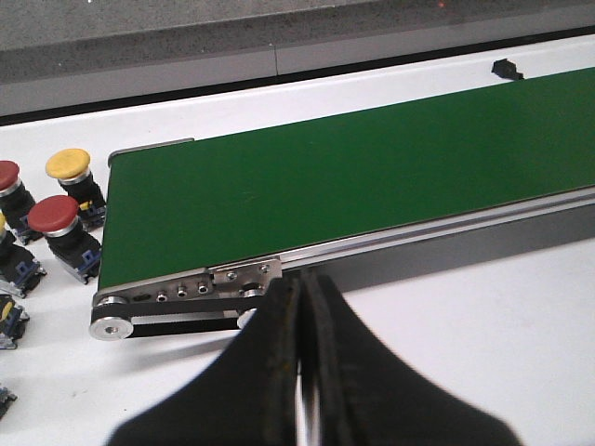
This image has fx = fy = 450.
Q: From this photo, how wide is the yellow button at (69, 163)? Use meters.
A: 0.036 m
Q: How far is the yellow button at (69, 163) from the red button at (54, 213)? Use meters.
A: 0.062 m
